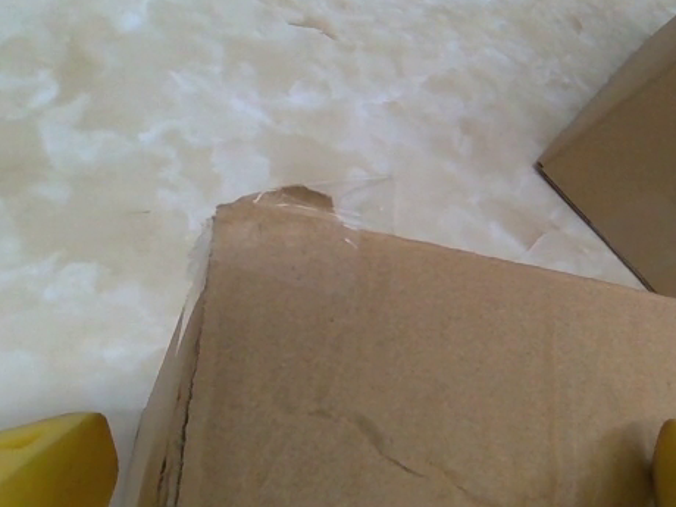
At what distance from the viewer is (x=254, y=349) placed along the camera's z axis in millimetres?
76

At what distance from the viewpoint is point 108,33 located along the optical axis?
279 mm

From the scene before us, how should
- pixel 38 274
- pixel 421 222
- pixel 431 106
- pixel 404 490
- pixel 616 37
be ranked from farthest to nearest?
pixel 616 37, pixel 431 106, pixel 421 222, pixel 38 274, pixel 404 490

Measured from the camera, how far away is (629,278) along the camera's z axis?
0.336 metres

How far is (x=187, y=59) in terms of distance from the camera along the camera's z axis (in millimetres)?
289

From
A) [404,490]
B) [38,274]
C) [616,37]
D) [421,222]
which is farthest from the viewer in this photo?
[616,37]

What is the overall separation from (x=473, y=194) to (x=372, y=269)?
0.247 metres

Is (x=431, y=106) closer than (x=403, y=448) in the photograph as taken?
No

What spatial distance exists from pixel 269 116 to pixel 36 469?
235 mm

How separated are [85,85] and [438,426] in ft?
0.805

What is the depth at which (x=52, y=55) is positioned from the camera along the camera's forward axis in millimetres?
265

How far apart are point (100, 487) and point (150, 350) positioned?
0.451 ft

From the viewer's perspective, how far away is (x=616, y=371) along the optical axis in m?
0.092

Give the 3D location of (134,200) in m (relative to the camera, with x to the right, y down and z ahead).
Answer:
(-0.086, -0.023, 0.250)

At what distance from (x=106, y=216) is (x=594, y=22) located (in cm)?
39.5

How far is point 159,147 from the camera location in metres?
0.264

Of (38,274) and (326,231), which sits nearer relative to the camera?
(326,231)

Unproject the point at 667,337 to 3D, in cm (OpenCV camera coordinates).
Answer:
(5.8, 1.5, 9.8)

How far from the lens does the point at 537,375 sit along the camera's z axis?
8.7cm

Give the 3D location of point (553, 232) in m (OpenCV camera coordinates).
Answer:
(0.126, -0.012, 0.329)

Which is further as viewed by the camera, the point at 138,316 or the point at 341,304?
the point at 138,316

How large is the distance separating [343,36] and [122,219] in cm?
17.0

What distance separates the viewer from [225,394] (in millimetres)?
73
